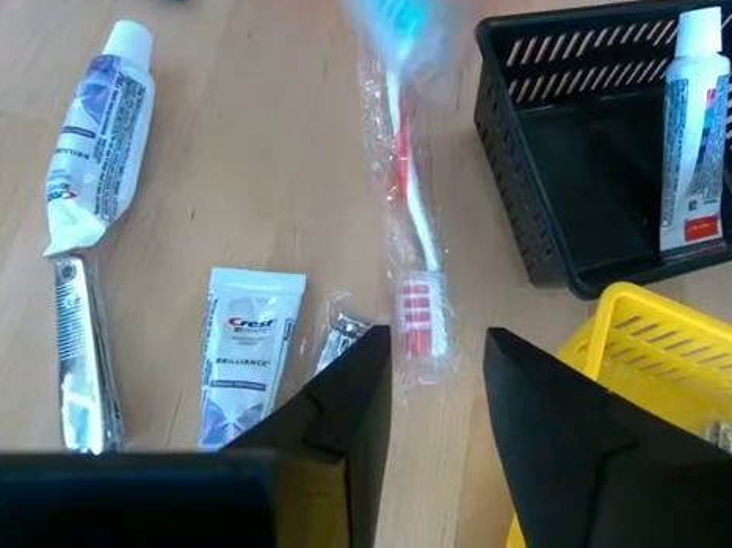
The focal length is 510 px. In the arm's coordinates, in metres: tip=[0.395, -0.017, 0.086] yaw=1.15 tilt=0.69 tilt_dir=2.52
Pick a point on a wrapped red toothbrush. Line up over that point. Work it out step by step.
Wrapped red toothbrush: at (414, 235)
Going straight down, the gripper lands at: (381, 386)
Error right in the image ≈ 0.013 m
Error up in the image ≈ 0.064 m
Image right, in the arm's axes = (cos(yaw), sin(yaw)) = (cos(1.15), sin(1.15)) = (0.408, 0.913)
Image up, in the arm's axes = (-sin(yaw), cos(yaw)) = (-0.913, 0.408)
Move = error right * image right + error up * image up = 0.013 * (0.408, 0.913) + 0.064 * (-0.913, 0.408) = (-0.053, 0.038) m
Target = tip + move = (0.395, -0.017) + (-0.053, 0.038) = (0.342, 0.021) m
Length of the move = sqrt((-0.053)^2 + 0.038^2) = 0.065 m
Lined up before the move (within 0.02 m)? 0.065 >= 0.02, so no
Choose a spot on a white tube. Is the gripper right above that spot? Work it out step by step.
White tube: at (695, 126)
Going straight down, the gripper lands at: (381, 386)
Error right in the image ≈ 0.129 m
Error up in the image ≈ 0.107 m
Image right, in the arm's axes = (cos(yaw), sin(yaw)) = (cos(1.15), sin(1.15)) = (0.408, 0.913)
Image up, in the arm's axes = (-sin(yaw), cos(yaw)) = (-0.913, 0.408)
Move = error right * image right + error up * image up = 0.129 * (0.408, 0.913) + 0.107 * (-0.913, 0.408) = (-0.045, 0.161) m
Target = tip + move = (0.395, -0.017) + (-0.045, 0.161) = (0.350, 0.144) m
Length of the move = sqrt((-0.045)^2 + 0.161^2) = 0.167 m
Lined up (within 0.02 m)? 0.167 >= 0.02, so no
